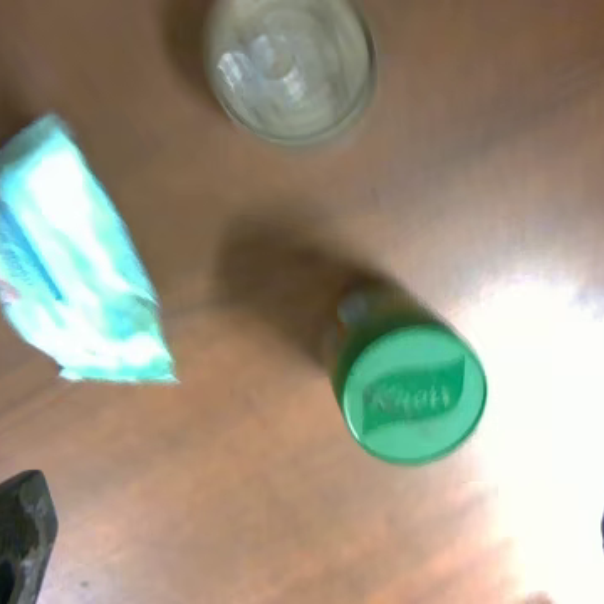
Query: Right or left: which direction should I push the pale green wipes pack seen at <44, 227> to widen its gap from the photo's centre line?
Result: Left.
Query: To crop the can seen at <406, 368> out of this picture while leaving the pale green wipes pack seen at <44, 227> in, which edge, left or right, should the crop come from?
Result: Right.
